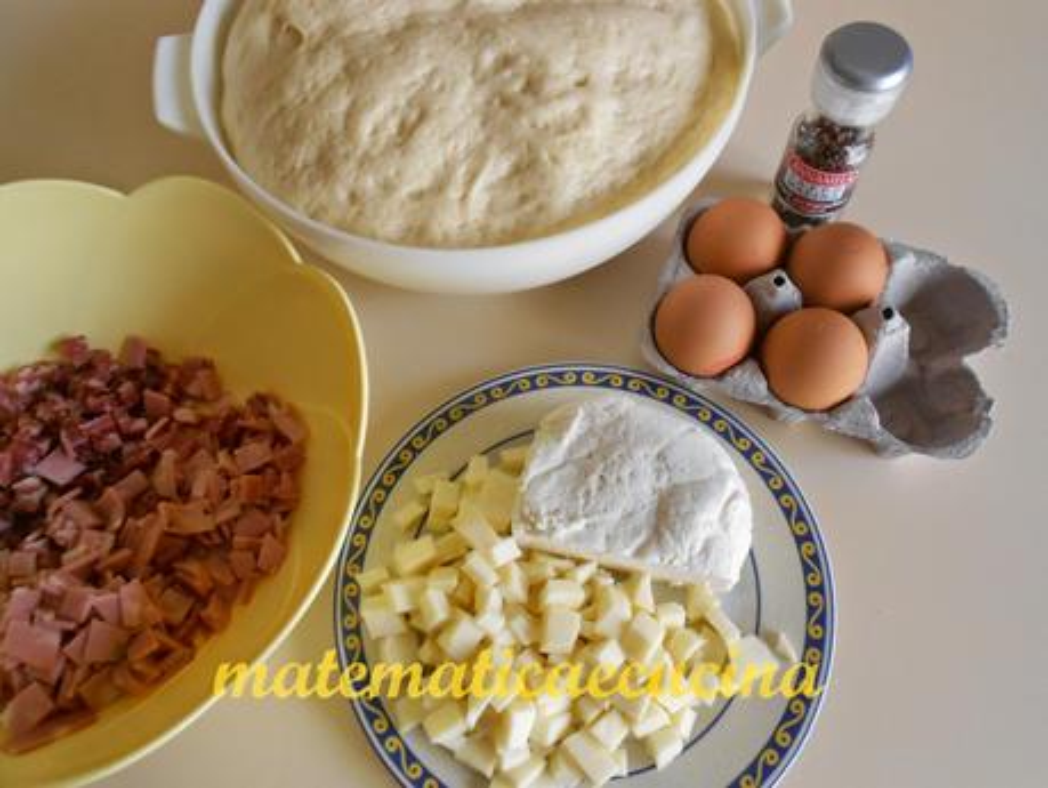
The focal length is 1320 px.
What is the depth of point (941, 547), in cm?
57.8
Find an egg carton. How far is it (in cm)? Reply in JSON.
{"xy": [898, 355], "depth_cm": 58.3}
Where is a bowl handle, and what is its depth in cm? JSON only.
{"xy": [174, 87], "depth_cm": 58.4}
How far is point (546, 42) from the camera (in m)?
0.56
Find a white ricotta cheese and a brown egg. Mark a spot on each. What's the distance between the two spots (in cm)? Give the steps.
White ricotta cheese: pixel (635, 492), depth ≈ 54.9 cm
Brown egg: pixel (704, 325), depth ≈ 56.7 cm
Difference across the image ≈ 7.7 cm
Depth difference = 56.7 - 54.9 = 1.8 cm
Distance = √(difference across the image² + depth difference²) = √(7.7² + 1.8²) = 7.9 cm
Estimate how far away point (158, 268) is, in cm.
60.1
